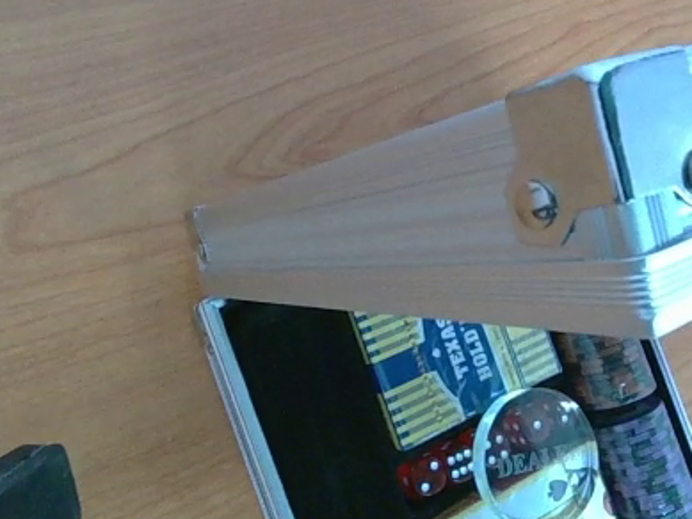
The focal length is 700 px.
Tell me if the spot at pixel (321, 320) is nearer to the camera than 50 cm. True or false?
True.
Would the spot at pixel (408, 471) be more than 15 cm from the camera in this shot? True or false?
True.
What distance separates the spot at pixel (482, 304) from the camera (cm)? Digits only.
10.3
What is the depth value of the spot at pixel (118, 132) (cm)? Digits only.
29.2
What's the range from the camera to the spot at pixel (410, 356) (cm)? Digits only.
29.5
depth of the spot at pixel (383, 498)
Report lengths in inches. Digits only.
11.3
